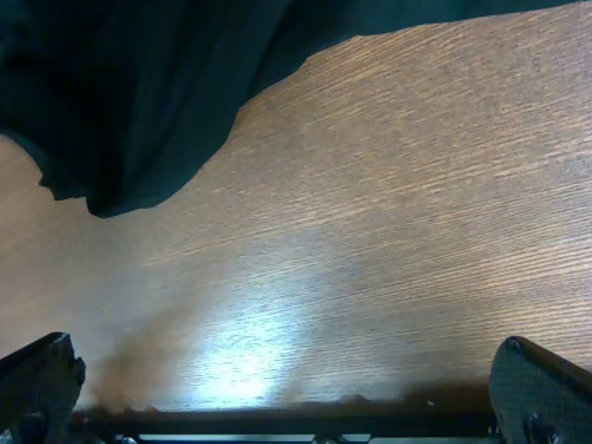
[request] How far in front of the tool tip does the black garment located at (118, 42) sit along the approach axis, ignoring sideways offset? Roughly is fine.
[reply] 0.26 meters
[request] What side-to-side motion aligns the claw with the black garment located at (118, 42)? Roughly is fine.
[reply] 0.12 meters to the left
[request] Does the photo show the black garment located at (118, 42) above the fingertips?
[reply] yes
